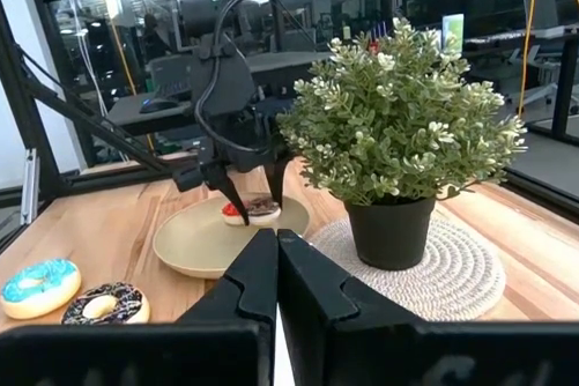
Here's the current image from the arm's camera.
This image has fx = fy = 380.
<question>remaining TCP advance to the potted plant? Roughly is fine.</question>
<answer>19 cm.</answer>
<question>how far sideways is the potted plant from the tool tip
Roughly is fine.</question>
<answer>11 cm right.</answer>
